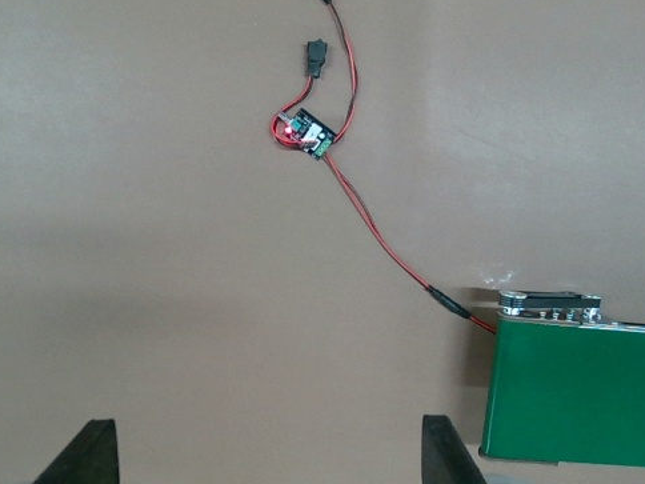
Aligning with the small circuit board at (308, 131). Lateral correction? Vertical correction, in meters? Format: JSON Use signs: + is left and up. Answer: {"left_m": -0.013, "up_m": 0.137}
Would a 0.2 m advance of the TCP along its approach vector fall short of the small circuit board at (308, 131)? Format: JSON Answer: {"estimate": true}
